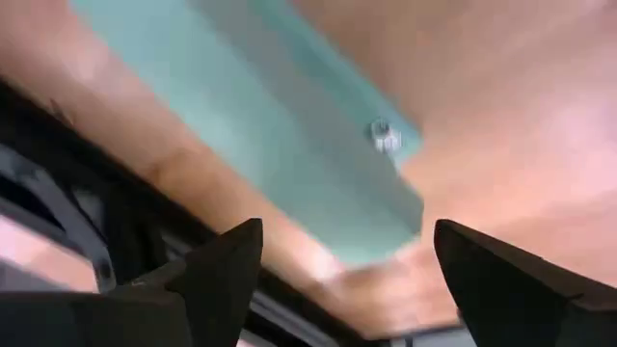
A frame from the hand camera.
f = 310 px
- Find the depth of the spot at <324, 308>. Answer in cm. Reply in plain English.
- From where the picture was taken, the spot at <324, 308> is about 26.7 centimetres away.
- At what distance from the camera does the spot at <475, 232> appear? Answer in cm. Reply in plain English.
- Seen from the camera, the spot at <475, 232> lies at a depth of 9.0 centimetres.
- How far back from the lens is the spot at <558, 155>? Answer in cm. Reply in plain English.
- By my estimate, the spot at <558, 155> is 13.6 centimetres from the camera.
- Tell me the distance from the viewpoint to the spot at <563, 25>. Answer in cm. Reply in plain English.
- The spot at <563, 25> lies at roughly 10.1 centimetres from the camera.
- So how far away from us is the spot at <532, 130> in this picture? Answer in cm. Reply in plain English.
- The distance between the camera and the spot at <532, 130> comes out to 12.9 centimetres.
